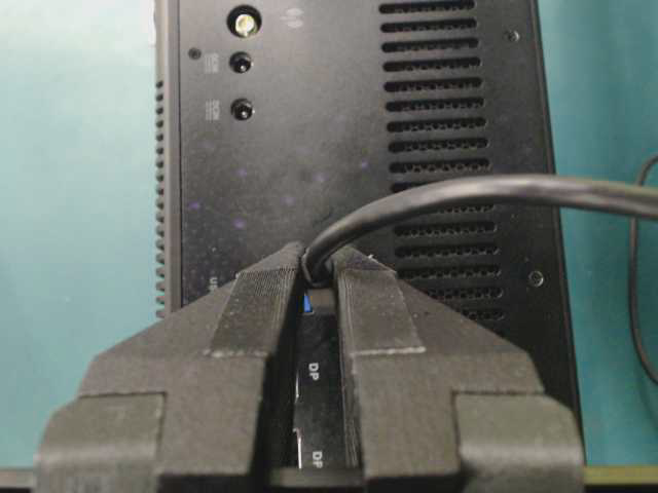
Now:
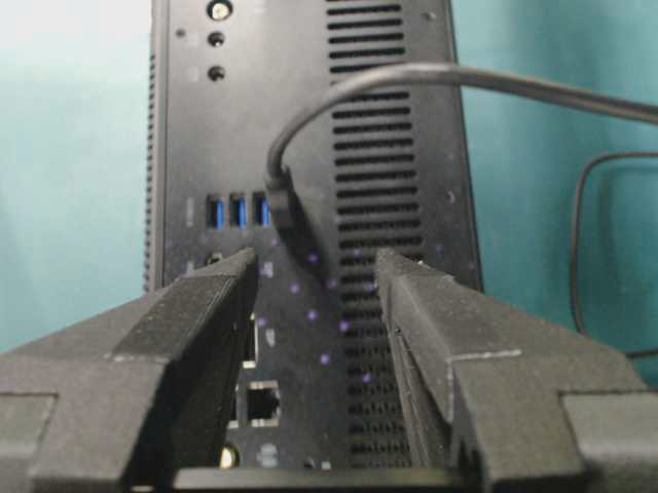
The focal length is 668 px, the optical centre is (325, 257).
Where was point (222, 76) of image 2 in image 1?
[249, 113]
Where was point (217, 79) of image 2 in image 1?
[243, 117]
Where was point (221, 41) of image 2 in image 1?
[247, 65]
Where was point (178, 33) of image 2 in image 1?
[192, 53]
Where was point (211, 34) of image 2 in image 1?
[234, 55]
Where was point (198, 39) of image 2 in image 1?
[218, 62]
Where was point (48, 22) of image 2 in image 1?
out of view
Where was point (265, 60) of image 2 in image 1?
[304, 92]
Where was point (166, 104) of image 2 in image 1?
[179, 150]
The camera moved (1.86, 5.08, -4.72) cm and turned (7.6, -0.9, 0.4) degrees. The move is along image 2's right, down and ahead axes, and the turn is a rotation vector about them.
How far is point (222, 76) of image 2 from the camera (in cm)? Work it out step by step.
In image 1: (249, 113)
Lens distortion: small
With the camera's turn undone = (249, 113) rotated by (-7.6, 0.9, -0.4) degrees = (260, 204)
Shift in y = 204 - 76 = 128 px
Pixels from centre = 204 - 257 = -53 px
Depth = (focal length × move down - pixels from centre × move ahead) / shift = (668 × 5.08 - (-53) × (-4.72)) / 128 = (3393.44 - 250.16) / 128 = 3143.28 / 128 = 24.6 cm
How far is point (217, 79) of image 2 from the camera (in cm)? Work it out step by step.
In image 1: (243, 117)
Lens distortion: small
With the camera's turn undone = (243, 117) rotated by (-7.6, 0.9, -0.4) degrees = (254, 208)
Shift in y = 208 - 79 = 129 px
Pixels from centre = 208 - 257 = -49 px
Depth = (focal length × move down - pixels from centre × move ahead) / shift = (668 × 5.08 - (-49) × (-4.72)) / 129 = (3393.44 - 231.28) / 129 = 3162.16 / 129 = 24.5 cm
